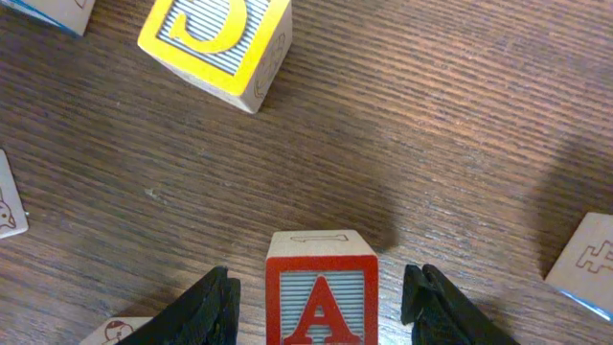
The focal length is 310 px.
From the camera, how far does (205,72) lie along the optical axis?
83mm

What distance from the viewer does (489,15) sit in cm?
11.8

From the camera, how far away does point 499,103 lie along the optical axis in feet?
0.391

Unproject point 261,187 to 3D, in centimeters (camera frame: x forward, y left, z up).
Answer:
(11.7, 1.6, -0.6)

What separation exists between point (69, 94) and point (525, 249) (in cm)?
18.3

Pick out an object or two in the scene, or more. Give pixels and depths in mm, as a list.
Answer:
- yellow block [215, 38]: 83 mm

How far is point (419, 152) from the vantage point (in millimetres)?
118

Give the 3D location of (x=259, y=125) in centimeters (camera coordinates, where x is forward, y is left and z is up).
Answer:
(11.6, 1.7, 1.7)

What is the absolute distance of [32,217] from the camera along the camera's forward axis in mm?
114

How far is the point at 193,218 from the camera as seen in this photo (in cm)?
11.6

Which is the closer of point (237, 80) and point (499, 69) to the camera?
point (237, 80)

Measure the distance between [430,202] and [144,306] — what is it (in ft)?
0.378

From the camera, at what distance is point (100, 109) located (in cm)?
11.4

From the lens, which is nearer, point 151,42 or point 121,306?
point 151,42

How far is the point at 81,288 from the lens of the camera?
0.115 metres

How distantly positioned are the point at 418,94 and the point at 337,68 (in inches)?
1.27

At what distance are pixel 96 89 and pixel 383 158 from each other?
110 mm
